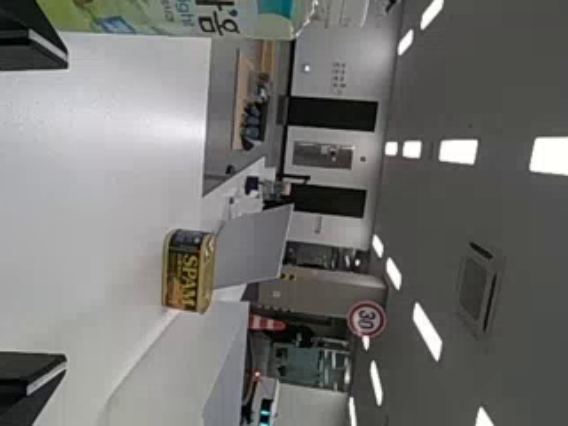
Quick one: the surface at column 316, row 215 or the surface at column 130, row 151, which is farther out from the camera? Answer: the surface at column 316, row 215
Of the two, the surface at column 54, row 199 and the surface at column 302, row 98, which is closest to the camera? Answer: the surface at column 54, row 199
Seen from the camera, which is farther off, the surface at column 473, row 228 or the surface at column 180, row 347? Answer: the surface at column 473, row 228
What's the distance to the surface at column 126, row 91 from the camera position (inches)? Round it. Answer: around 13 inches
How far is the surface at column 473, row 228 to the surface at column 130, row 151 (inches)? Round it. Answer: around 181 inches
